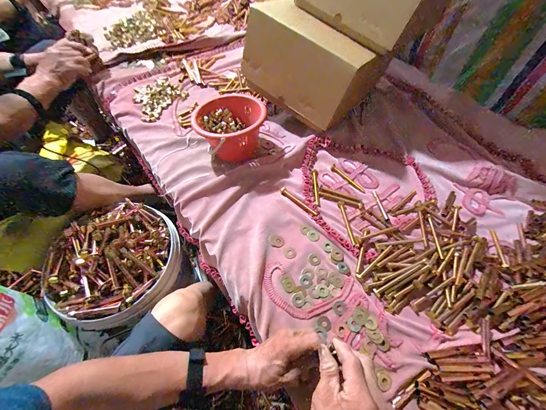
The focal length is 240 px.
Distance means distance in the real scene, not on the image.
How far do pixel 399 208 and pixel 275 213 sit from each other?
297 mm

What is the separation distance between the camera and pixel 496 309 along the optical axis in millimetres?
455

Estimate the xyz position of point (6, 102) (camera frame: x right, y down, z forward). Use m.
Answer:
(-0.584, -0.225, 0.527)

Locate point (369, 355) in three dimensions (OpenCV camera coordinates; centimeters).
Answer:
(16.6, 25.9, 41.5)

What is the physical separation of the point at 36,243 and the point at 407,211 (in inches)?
40.39

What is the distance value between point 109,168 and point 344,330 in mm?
868

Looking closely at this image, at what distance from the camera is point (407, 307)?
461 millimetres

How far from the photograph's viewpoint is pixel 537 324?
1.436 ft

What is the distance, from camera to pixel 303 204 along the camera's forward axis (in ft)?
1.862

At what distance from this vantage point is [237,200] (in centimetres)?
57.2

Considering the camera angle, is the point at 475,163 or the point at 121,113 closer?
the point at 475,163

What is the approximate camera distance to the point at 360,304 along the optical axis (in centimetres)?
45.7

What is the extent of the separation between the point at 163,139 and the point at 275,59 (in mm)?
366

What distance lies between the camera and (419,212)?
1.814 ft

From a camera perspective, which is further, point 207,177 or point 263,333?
point 207,177

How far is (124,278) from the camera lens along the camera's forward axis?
0.565 metres

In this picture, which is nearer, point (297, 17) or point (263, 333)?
point (263, 333)

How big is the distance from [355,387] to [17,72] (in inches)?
43.71

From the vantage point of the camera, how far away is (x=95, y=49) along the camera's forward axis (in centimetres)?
75.1

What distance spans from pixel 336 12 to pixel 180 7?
90.8 cm

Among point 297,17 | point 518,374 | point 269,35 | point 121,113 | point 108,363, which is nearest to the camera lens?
point 108,363

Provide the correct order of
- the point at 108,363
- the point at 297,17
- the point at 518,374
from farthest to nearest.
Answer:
1. the point at 297,17
2. the point at 518,374
3. the point at 108,363

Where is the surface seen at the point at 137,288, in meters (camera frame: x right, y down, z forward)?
(-0.312, 0.193, 0.554)
